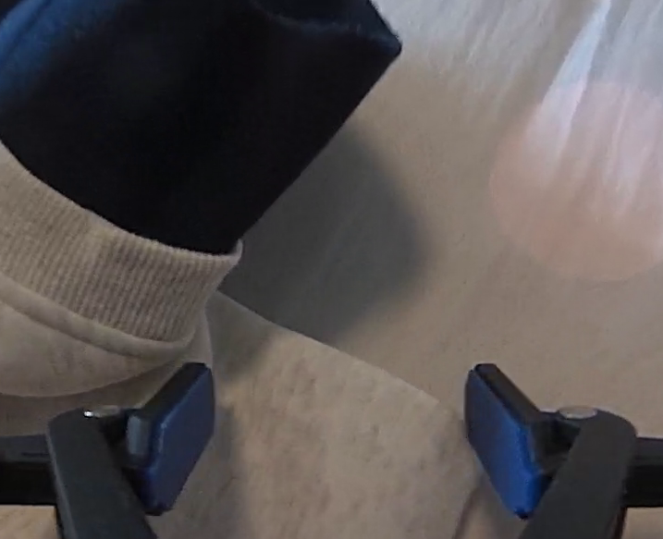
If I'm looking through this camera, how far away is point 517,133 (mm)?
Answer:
Approximately 211 millimeters
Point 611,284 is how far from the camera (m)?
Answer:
Approximately 0.184 meters
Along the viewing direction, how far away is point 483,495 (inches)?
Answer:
Approximately 5.8 inches
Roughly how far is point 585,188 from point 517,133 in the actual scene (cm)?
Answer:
Approximately 2.9 centimeters
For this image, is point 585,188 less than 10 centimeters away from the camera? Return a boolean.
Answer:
False
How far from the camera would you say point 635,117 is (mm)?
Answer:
Approximately 201 millimeters
